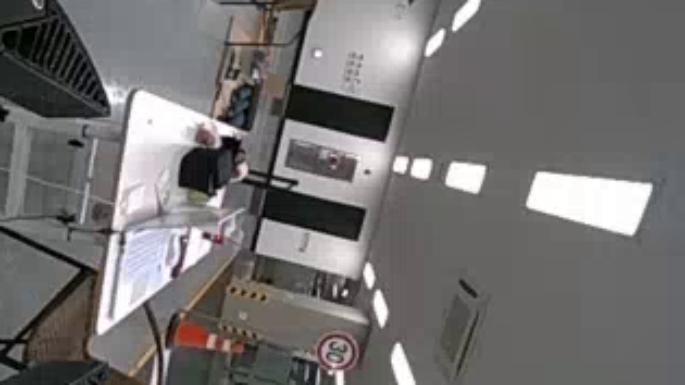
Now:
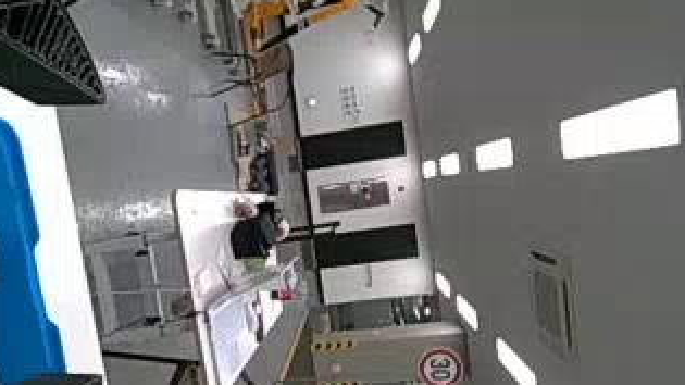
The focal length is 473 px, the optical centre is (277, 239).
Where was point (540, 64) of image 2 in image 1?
[544, 108]
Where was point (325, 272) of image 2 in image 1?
[266, 223]
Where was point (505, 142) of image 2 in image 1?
[480, 169]
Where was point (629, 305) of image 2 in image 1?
[523, 359]
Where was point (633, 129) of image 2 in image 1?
[599, 205]
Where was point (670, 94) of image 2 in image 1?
[646, 188]
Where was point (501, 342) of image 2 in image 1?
[398, 347]
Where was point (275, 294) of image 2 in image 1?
[207, 235]
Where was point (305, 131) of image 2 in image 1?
[300, 79]
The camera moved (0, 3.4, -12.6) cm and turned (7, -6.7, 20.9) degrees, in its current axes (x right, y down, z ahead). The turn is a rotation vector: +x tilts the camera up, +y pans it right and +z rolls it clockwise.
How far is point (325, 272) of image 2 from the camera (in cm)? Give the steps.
Match in image 1: (266, 223)
Lens distortion: small
Without the rotation = (266, 223) rotated by (-7, 6.7, -20.9) degrees = (326, 275)
Parallax in y = 275 - 272 = 3 px, too small to triangulate
Depth ~ 879.8 cm
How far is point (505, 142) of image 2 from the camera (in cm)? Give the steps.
Match in image 1: (480, 169)
Lens distortion: small
Without the rotation = (480, 169) rotated by (-7, 6.7, -20.9) degrees = (513, 144)
Parallax in x = 513 - 505 = 8 px, too small to triangulate
Depth ~ 458.0 cm
